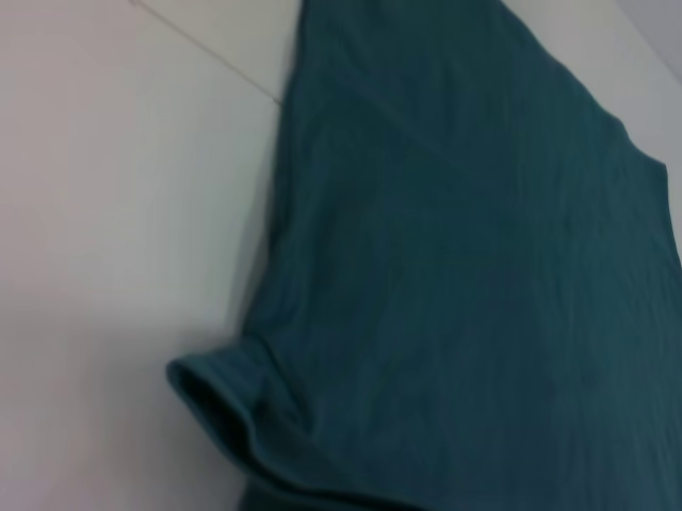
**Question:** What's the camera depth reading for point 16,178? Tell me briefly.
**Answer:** Maybe 0.226 m.

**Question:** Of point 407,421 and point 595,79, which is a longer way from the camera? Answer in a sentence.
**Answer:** Point 595,79 is more distant.

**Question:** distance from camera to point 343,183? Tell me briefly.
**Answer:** Around 0.346 m.

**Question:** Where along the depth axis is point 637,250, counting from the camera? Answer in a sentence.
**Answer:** Point 637,250 sits about 0.616 m away.

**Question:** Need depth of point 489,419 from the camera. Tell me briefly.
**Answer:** Roughly 0.360 m from the viewpoint.

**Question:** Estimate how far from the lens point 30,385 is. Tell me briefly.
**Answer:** Maybe 0.204 m.

